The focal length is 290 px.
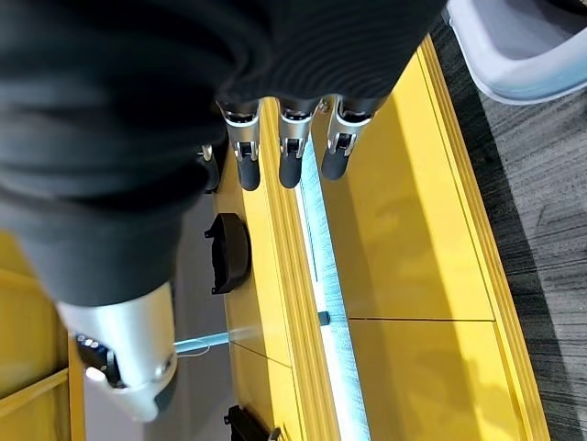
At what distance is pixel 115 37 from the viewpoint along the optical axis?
0.041 m

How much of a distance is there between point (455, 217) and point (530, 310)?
10.66 inches

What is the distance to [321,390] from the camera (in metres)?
0.300

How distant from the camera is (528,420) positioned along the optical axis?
409 mm

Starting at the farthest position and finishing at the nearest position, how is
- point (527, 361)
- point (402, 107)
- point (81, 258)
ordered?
point (402, 107), point (527, 361), point (81, 258)

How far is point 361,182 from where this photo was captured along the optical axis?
69.6cm

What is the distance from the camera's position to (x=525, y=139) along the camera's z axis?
0.525 m

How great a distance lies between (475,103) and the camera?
60.1 cm

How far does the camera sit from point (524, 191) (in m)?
0.539

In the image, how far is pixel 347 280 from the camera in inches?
31.31

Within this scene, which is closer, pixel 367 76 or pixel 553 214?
pixel 367 76

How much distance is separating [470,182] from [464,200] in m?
0.037

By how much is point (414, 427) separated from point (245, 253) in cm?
54.9

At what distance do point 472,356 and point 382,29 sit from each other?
22.17 inches

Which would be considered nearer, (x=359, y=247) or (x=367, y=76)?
(x=367, y=76)

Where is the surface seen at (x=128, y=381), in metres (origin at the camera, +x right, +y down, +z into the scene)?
(-0.043, 0.042, 0.083)

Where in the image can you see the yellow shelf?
[404,276]

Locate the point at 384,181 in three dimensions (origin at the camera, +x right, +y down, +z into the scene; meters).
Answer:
(0.226, -0.114, 0.622)
